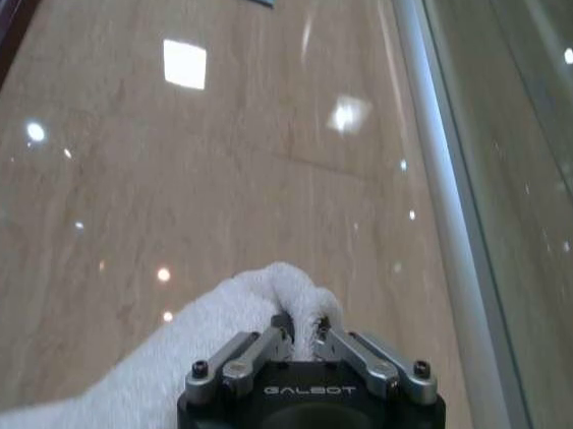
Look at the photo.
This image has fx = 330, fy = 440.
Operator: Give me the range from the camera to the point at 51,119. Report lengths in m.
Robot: Roughly 0.424 meters.
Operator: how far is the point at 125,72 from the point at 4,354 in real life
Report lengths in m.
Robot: I get 0.310 meters.
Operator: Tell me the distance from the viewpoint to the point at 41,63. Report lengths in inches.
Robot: About 17.7 inches from the camera.
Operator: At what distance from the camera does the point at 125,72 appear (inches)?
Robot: It's roughly 19.0 inches from the lens.
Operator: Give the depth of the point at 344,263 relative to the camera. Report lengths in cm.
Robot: Maybe 47.0 centimeters.
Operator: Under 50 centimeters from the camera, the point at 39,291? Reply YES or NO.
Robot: YES
